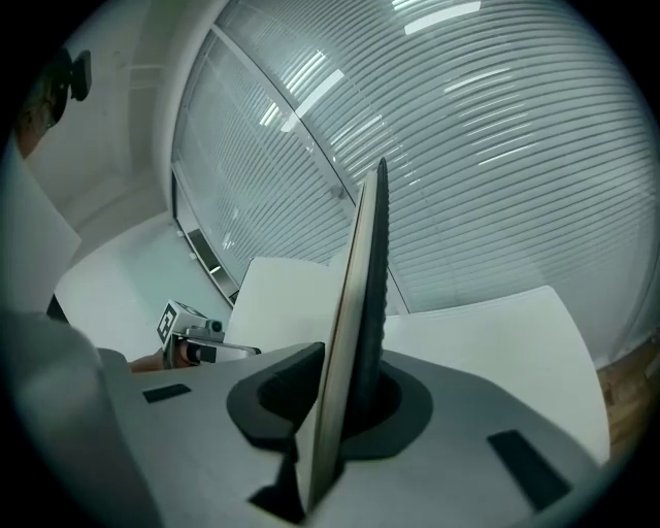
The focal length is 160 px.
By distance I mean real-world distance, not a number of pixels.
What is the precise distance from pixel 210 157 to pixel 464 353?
4.363 feet

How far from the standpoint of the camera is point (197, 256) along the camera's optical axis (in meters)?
1.689

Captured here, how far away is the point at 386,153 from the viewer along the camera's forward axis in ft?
1.101

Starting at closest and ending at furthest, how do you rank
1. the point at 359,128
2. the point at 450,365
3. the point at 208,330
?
the point at 208,330 → the point at 450,365 → the point at 359,128

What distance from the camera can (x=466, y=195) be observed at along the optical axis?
11.30 inches

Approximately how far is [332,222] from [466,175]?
15.70 inches

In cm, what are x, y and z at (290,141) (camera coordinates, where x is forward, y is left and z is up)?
(42.6, 13.4, 39.8)

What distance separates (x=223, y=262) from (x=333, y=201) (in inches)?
41.13

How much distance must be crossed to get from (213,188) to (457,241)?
1189 mm

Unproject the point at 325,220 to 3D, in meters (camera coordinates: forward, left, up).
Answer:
(0.513, 0.019, 0.145)

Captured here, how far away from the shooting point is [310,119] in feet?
1.199

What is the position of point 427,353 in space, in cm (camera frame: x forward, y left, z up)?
(31.7, -23.7, -22.2)

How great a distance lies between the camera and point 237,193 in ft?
2.174

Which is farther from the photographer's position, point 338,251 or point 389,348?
point 338,251

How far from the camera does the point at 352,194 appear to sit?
0.430m

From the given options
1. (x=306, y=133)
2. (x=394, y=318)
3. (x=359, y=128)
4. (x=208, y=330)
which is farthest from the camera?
(x=394, y=318)

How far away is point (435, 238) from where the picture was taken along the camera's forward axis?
0.373m

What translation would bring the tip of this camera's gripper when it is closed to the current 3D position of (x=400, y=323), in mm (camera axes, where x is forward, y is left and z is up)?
(350, -229, -140)

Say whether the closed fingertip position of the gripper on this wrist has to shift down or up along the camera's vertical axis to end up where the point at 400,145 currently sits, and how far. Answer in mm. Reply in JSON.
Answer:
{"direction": "up", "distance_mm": 341}

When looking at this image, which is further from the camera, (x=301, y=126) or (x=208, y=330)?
(x=301, y=126)

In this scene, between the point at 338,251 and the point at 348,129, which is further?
the point at 338,251

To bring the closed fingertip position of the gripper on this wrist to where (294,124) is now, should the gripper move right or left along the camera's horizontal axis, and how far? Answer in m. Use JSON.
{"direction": "left", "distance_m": 0.110}

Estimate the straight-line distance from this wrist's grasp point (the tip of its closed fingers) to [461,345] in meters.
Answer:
0.381

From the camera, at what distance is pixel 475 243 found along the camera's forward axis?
1.049 ft

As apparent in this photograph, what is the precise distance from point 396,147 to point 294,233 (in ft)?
1.486

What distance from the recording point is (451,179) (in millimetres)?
291

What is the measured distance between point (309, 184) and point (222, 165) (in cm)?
58.3
